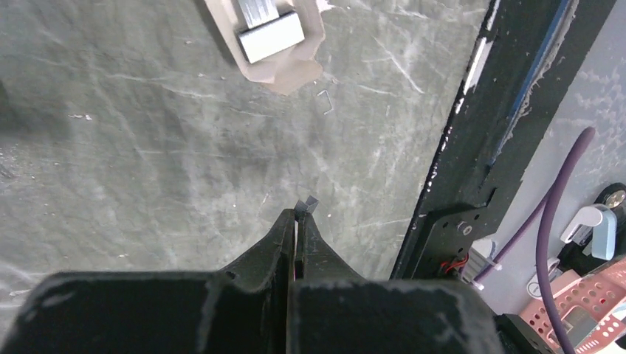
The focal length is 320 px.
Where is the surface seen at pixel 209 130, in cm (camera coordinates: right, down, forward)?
(-4.9, -2.3, 15.0)

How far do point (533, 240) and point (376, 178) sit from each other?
0.312 m

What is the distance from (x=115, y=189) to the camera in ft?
0.478

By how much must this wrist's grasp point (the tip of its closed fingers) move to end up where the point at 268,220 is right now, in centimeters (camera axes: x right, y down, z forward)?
(-2.1, 0.8, 4.6)

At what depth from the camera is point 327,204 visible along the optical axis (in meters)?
0.211

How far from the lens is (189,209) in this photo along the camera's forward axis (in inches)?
6.60

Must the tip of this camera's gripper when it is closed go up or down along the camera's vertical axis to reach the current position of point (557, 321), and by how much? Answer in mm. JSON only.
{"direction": "down", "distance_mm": 88}

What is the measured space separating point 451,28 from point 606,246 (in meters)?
0.404

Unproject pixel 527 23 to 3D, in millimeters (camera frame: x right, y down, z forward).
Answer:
(138, -100, 202)

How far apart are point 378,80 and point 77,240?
6.80 inches

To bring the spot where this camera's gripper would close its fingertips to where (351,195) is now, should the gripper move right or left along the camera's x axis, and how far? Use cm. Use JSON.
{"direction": "right", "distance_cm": 3.2}

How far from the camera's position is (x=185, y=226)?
17.2 centimetres

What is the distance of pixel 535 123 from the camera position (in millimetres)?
259

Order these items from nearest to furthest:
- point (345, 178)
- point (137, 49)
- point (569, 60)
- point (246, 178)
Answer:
1. point (137, 49)
2. point (246, 178)
3. point (345, 178)
4. point (569, 60)

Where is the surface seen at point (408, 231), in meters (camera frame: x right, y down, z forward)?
(0.082, 0.044, 0.270)

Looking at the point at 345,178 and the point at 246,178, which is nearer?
the point at 246,178

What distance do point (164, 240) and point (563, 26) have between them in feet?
0.939

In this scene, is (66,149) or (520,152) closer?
(66,149)

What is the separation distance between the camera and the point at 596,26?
22.8 cm

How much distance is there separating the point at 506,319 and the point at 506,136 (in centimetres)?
14.4

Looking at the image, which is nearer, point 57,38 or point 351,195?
point 57,38

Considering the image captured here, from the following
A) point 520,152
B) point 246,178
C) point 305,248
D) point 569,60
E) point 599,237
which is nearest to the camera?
point 305,248

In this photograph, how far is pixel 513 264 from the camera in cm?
41.5

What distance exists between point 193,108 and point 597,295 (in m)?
0.601

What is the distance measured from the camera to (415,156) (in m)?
0.225

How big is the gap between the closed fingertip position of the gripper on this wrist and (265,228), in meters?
0.055

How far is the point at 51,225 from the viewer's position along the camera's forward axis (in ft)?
0.463
